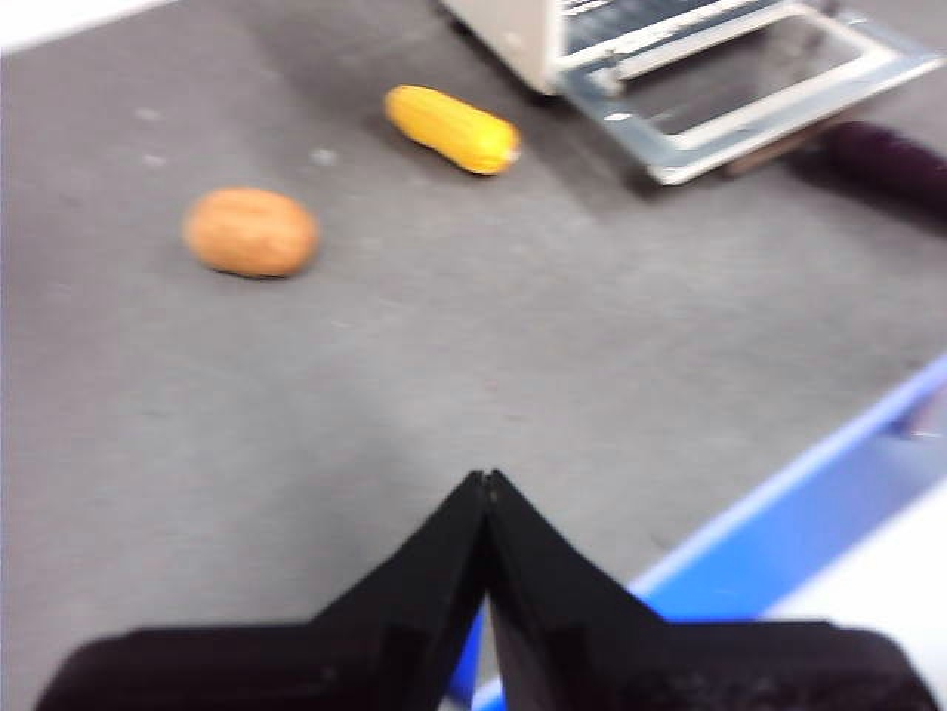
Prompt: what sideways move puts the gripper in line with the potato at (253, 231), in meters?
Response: 0.159 m to the left

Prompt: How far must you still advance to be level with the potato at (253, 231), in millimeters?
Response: 358 mm

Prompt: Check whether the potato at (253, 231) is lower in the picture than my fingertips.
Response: no

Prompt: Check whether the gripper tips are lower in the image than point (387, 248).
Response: yes

